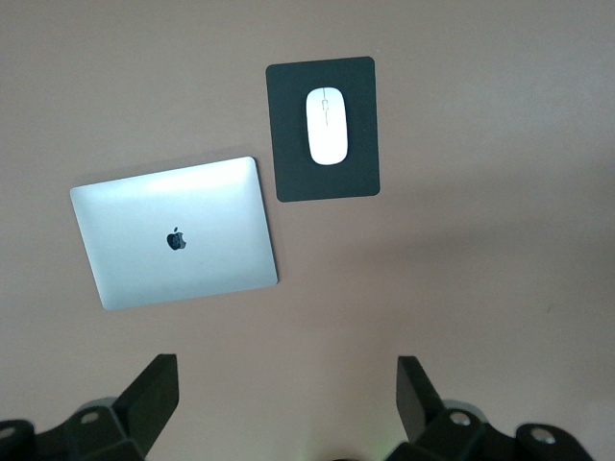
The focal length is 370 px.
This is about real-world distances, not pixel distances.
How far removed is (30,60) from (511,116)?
29.18 inches

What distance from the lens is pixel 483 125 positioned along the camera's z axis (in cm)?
57.2

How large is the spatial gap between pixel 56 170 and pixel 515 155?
73.1cm

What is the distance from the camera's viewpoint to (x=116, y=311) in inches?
25.15

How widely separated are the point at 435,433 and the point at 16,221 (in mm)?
732

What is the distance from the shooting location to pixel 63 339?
65.0cm

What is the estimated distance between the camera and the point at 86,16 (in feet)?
1.806

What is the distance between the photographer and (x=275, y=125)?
0.576 meters

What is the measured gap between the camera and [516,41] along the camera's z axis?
549mm

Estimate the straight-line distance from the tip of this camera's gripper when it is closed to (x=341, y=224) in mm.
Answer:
452

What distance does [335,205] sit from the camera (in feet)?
1.965

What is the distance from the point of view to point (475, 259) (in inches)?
24.15

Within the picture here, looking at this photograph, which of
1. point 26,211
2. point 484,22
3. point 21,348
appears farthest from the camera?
point 21,348

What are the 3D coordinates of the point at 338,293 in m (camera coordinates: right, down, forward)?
(0.047, 0.099, 0.627)

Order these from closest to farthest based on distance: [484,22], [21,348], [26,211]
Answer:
[484,22] → [26,211] → [21,348]

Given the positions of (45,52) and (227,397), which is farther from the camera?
(227,397)

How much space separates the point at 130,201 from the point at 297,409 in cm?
46.2

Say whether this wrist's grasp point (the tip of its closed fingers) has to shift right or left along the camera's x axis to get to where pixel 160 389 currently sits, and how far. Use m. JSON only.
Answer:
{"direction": "left", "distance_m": 0.045}

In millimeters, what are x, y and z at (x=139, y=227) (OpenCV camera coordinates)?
(-277, -12, 603)

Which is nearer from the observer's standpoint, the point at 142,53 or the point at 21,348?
the point at 142,53

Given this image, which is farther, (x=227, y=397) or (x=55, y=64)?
(x=227, y=397)

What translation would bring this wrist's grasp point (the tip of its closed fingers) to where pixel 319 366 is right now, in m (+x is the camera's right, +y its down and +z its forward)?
(0.026, 0.170, 0.490)

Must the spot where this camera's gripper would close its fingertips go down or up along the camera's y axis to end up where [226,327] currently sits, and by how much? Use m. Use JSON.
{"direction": "down", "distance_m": 0.097}

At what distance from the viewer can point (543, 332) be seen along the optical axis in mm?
637

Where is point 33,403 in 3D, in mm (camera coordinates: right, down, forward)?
(-507, 309, 675)

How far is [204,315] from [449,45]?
580 mm

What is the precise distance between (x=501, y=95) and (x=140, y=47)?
55.1 centimetres
